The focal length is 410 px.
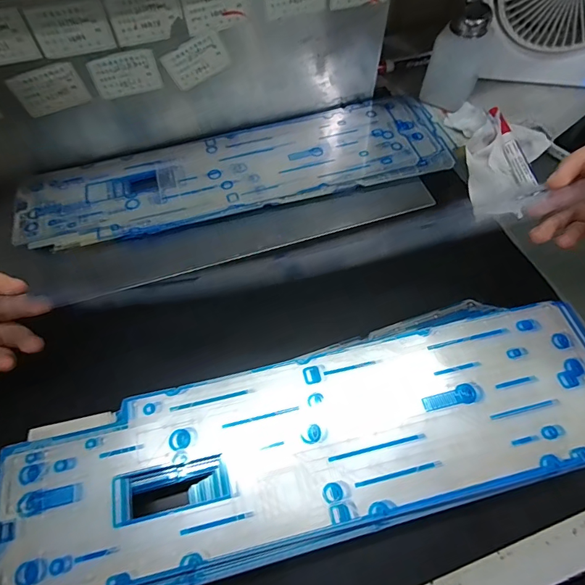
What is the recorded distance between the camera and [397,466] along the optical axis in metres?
0.266

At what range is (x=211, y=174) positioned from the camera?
0.431 m

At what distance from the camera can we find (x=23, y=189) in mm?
431

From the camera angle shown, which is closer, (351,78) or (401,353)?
(401,353)

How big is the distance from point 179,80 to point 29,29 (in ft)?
0.410

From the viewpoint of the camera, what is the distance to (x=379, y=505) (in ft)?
0.834

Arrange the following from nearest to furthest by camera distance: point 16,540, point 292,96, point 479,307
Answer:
point 16,540 → point 479,307 → point 292,96

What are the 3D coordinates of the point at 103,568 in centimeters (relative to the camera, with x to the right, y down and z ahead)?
(-11.2, 16.4, 24.2)

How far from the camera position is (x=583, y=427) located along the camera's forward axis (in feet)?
0.902

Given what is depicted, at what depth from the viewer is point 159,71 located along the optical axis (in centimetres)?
39.1

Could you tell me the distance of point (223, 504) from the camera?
25.9 cm

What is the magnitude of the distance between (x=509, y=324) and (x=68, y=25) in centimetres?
43.4

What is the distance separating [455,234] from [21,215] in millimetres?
411

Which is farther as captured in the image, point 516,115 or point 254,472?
point 516,115

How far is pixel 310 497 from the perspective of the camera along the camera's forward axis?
0.846 feet

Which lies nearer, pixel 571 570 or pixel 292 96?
pixel 571 570

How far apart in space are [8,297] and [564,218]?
41.3 centimetres

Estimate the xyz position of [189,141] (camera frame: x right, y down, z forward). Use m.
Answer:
(-0.117, -0.172, 0.464)

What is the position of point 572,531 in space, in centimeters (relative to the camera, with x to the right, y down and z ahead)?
(18.9, 16.1, 27.5)

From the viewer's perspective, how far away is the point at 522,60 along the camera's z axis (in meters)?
0.505

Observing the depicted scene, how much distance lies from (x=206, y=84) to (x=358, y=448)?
37.8 cm

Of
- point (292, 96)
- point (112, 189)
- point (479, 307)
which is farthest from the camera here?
point (292, 96)

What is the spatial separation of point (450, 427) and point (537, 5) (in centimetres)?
50.0
